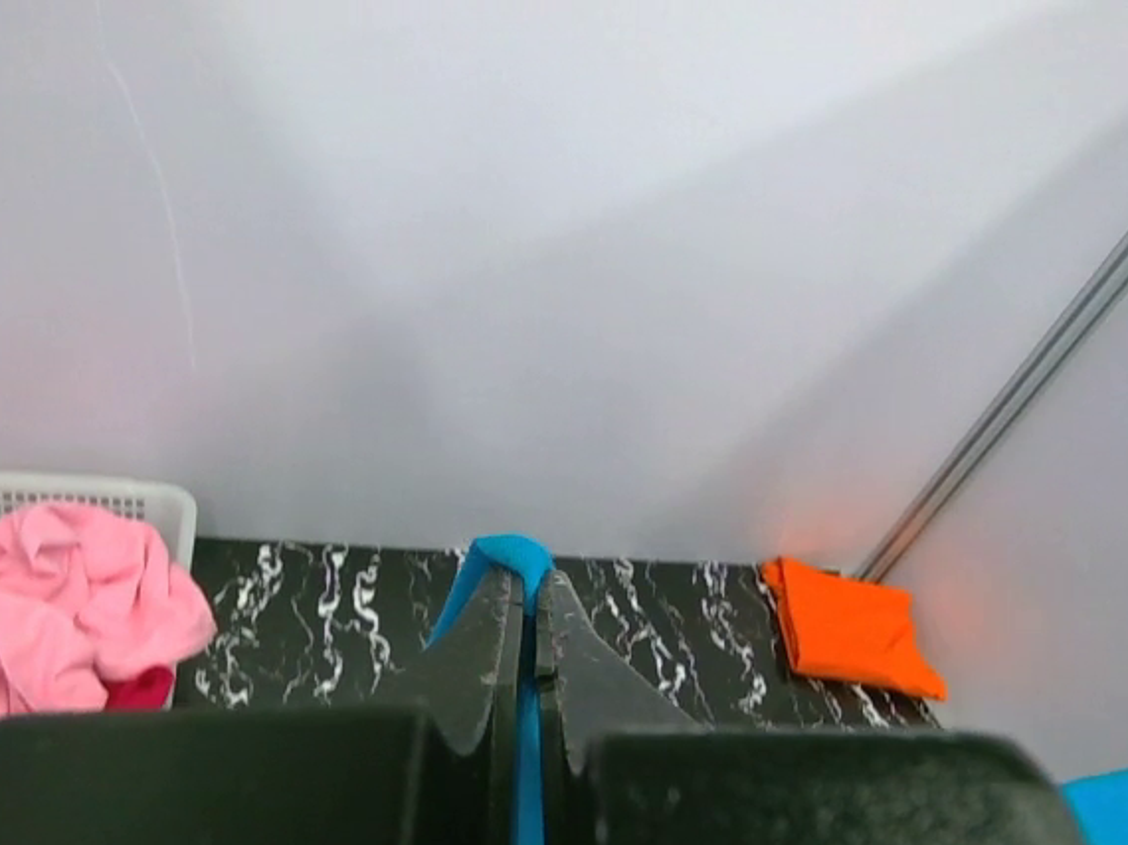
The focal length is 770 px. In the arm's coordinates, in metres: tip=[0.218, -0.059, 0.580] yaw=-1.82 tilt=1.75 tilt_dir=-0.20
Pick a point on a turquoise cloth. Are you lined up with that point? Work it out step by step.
Turquoise cloth: pixel (511, 553)
Where the gripper would land if lowered straight down: (533, 582)
Gap right in the picture ≈ -0.006 m
Gap up in the picture ≈ 0.003 m
Picture right, in the arm's axes = (cos(yaw), sin(yaw)) = (cos(-1.82), sin(-1.82)) = (-0.247, -0.969)
Picture up, in the arm's axes = (-sin(yaw), cos(yaw)) = (0.969, -0.247)
Move = gap right × picture right + gap up × picture up = -0.006 × (-0.247, -0.969) + 0.003 × (0.969, -0.247) = (0.004, 0.005) m
Target = tip + move = (0.218, -0.059) + (0.004, 0.005) = (0.222, -0.054) m
Length of the move = √(0.004² + 0.005²) = 0.006 m
Lined up (within 0.02 m)? 0.006 < 0.02, so yes
